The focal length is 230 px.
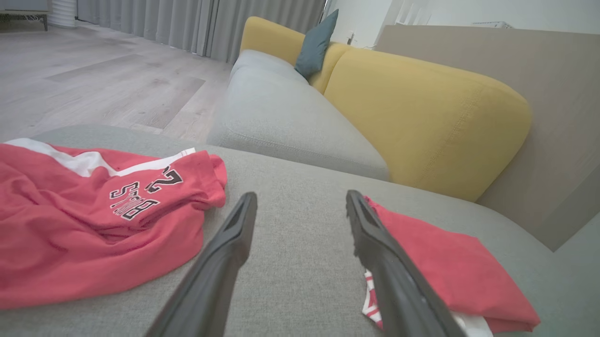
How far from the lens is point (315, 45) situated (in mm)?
1718

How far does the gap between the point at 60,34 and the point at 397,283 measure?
10.512 feet

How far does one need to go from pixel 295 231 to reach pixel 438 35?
4.532ft

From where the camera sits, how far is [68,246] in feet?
0.518

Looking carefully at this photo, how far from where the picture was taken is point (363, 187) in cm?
44.7

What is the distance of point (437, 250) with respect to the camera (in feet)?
0.890

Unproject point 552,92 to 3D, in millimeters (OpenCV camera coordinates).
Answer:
(774, -267, 657)

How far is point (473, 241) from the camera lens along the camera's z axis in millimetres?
326

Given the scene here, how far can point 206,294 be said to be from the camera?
6.0cm

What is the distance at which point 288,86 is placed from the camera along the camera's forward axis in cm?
115.4

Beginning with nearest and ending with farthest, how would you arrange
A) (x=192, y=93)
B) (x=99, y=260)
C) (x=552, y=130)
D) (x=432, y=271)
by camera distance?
(x=99, y=260) < (x=432, y=271) < (x=552, y=130) < (x=192, y=93)

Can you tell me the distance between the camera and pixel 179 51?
9.558 ft

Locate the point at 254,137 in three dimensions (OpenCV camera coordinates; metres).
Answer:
(-0.119, -0.107, 0.590)

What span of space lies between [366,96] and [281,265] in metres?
1.011

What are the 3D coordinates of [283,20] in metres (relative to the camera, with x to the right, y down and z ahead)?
(-0.239, -2.215, 3.147)

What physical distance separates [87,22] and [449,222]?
4.274 meters

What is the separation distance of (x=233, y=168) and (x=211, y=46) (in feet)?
11.534

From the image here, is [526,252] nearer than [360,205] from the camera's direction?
No

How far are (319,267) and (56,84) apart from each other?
1734 millimetres

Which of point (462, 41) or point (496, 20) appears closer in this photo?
point (462, 41)

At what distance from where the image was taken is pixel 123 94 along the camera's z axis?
1.312 metres

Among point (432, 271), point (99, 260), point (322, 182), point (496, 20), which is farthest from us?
point (496, 20)

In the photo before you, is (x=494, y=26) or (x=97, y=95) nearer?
(x=494, y=26)
